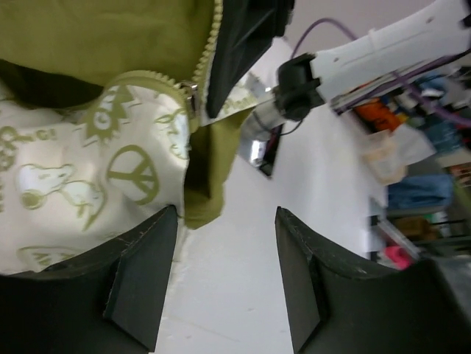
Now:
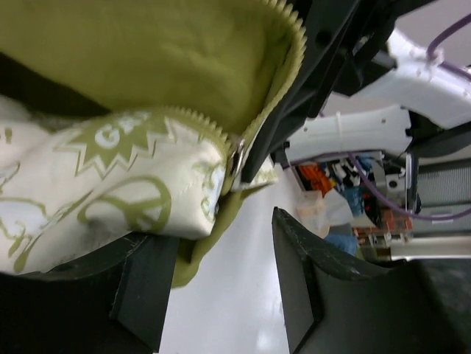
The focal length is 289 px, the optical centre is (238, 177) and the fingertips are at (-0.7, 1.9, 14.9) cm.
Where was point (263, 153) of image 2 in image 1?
[222, 87]
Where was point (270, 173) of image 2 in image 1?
[244, 101]
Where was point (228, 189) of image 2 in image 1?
[197, 127]
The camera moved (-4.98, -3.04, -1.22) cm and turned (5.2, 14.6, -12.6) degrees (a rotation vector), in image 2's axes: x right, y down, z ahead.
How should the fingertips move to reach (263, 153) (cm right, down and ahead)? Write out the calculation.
Same point in image 1: (222, 87)
Lens distortion: small
Corrected for the turn = (222, 87) rotated by (-5.2, -14.6, 12.6) degrees = (165, 103)
Shift in x = 165 - 263 = -98 px
Pixels from centre = 165 - 238 = -73 px
Depth = (focal length × move right - pixels from centre × move ahead) / shift = (289 × (-4.98) - (-73) × (-1.22)) / (-98) = (-1439.22 - 89.06) / (-98) = -1528.28 / (-98) = 15.6 cm
Right of the camera = (x - centre x) × depth / focal length = (263 - 238) × 15.6 / 289 = 1.3 cm
Down from the camera = (y - centre y) × depth / focal length = (153 - 177) × 15.6 / 289 = -1.3 cm
From the fingertips = (right, down, depth) - fingertips = (1.3, -1.3, 15.6) - (-0.7, 1.9, 14.9) = (2.0, -3.2, 0.7) cm
Is that point where the fingertips would close? no
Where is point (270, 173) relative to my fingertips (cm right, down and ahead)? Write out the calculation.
Same point in image 1: (244, 101)
Lens distortion: small
Corrected for the turn = (244, 101) rotated by (-5.2, -14.6, 12.6) degrees = (184, 122)
Shift in x = 184 - 270 = -86 px
Pixels from centre = 184 - 238 = -54 px
Depth = (focal length × move right - pixels from centre × move ahead) / shift = (289 × (-4.98) - (-54) × (-1.22)) / (-86) = (-1439.22 - 65.88) / (-86) = -1505.1 / (-86) = 17.5 cm
Right of the camera = (x - centre x) × depth / focal length = (270 - 238) × 17.5 / 289 = 1.9 cm
Down from the camera = (y - centre y) × depth / focal length = (173 - 177) × 17.5 / 289 = -0.2 cm
From the fingertips = (right, down, depth) - fingertips = (1.9, -0.2, 17.5) - (-0.7, 1.9, 14.9) = (2.6, -2.1, 2.6) cm
Is that point where the fingertips would close? no
